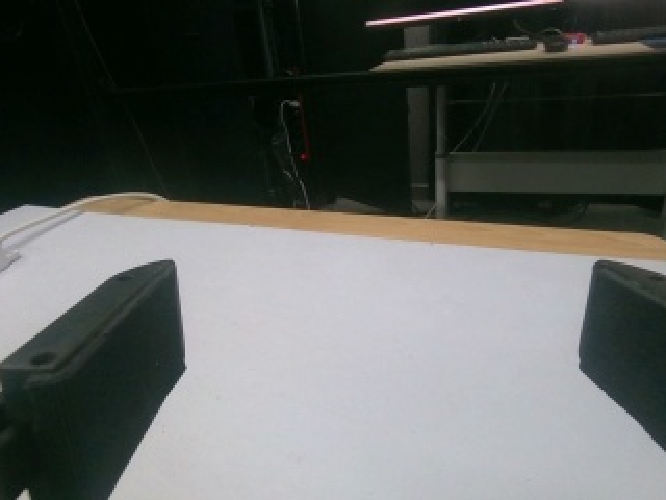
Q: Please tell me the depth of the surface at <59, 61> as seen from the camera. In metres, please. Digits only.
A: 1.38
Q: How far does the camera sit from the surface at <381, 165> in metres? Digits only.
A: 2.21
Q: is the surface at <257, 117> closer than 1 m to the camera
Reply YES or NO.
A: NO
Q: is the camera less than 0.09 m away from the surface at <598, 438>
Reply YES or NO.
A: NO
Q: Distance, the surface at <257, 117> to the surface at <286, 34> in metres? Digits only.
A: 0.59
